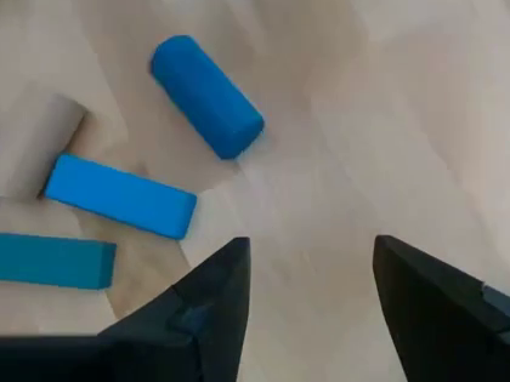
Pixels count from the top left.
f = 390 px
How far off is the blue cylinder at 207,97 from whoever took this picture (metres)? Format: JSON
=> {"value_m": 0.193}
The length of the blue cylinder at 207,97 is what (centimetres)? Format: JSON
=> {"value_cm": 6.7}
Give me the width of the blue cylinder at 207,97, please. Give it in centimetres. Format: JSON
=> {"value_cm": 2.8}
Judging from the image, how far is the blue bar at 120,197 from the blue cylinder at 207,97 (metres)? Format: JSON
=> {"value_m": 0.068}
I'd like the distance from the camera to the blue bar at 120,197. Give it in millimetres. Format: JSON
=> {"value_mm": 204}
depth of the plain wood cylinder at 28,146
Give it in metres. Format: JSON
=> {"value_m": 0.201}
